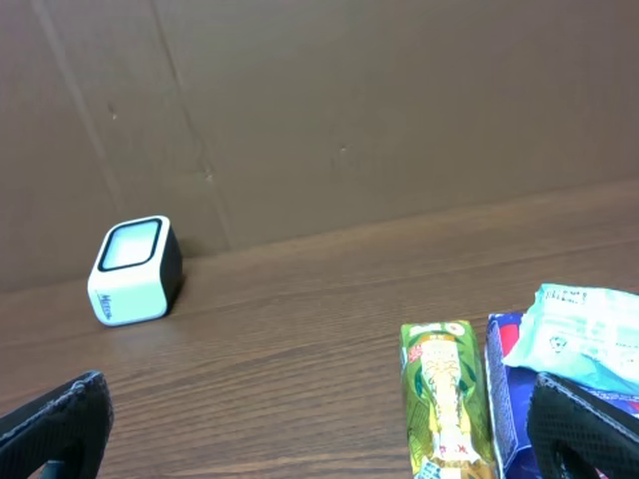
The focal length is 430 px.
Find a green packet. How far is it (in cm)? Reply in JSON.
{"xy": [443, 383], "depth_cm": 27.5}
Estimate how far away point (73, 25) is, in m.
0.542
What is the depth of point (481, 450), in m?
0.236
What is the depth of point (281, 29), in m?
0.539
